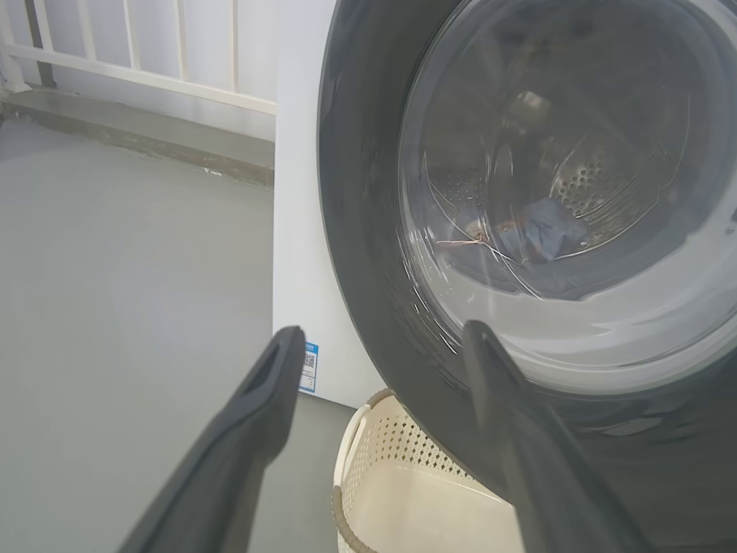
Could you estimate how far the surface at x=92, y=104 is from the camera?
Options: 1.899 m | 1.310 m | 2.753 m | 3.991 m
1.310 m
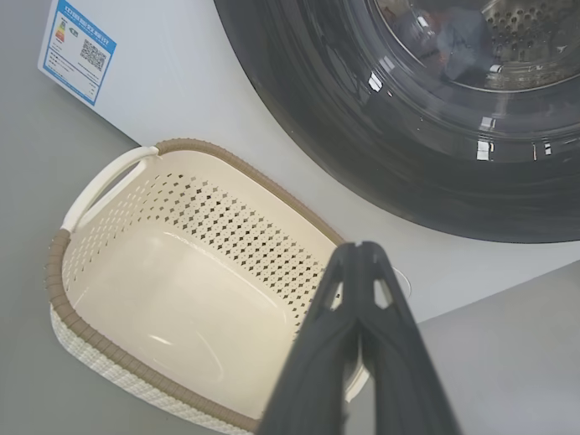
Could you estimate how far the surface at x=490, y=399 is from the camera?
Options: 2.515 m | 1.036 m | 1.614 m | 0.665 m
0.665 m
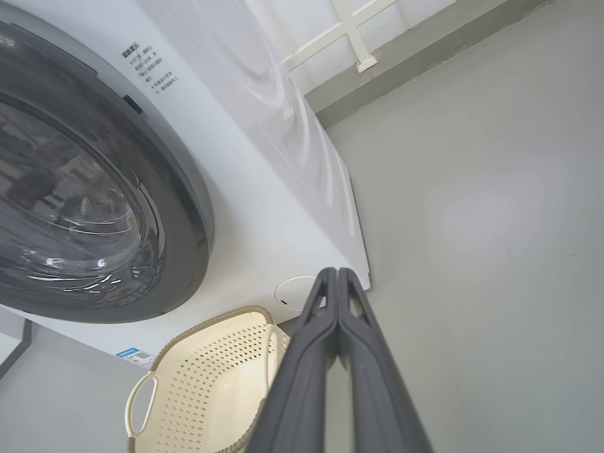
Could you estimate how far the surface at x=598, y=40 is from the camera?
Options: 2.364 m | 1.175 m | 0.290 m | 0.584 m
0.584 m
